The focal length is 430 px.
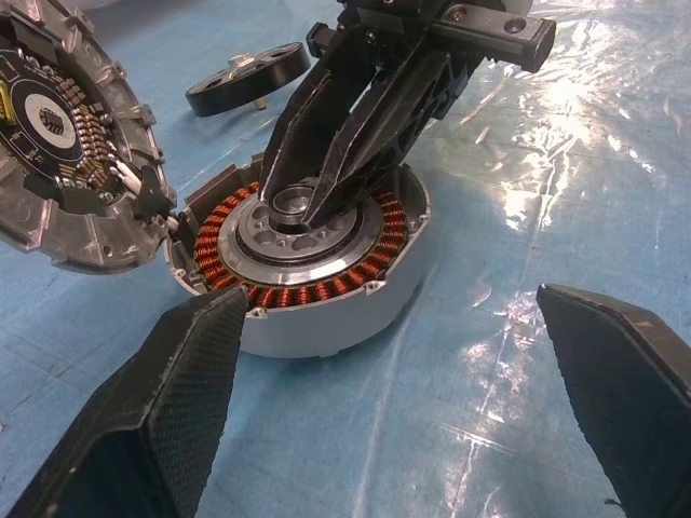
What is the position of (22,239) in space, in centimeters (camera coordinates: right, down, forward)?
(-6.6, -0.4, 8.5)

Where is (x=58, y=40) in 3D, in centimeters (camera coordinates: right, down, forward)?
(-8.1, -6.2, 11.7)

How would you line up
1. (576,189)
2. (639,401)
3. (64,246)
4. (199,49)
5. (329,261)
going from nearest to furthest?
(639,401) < (64,246) < (329,261) < (576,189) < (199,49)

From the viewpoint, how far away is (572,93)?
0.781 feet

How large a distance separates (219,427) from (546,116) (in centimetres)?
22.1

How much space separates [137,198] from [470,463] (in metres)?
0.120

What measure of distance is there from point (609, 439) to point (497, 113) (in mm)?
194

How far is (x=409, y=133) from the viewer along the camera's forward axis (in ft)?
0.459

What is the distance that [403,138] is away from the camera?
14.1 centimetres

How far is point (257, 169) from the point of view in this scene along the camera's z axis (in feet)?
0.555

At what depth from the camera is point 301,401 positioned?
0.400 ft

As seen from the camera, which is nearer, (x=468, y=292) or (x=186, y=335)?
(x=186, y=335)

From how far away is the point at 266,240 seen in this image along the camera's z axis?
0.140 m

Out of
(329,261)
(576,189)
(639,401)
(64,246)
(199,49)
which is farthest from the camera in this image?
(199,49)

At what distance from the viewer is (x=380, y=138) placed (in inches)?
5.19

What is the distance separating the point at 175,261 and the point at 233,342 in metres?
0.050

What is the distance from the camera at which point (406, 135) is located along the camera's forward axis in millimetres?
140

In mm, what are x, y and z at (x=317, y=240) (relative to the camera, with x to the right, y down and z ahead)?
(-9, -6, 134)

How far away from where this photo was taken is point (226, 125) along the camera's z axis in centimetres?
25.7

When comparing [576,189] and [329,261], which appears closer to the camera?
[329,261]

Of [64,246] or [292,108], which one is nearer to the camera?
[64,246]

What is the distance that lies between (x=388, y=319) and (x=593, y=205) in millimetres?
102

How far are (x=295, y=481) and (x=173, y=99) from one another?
0.273 m
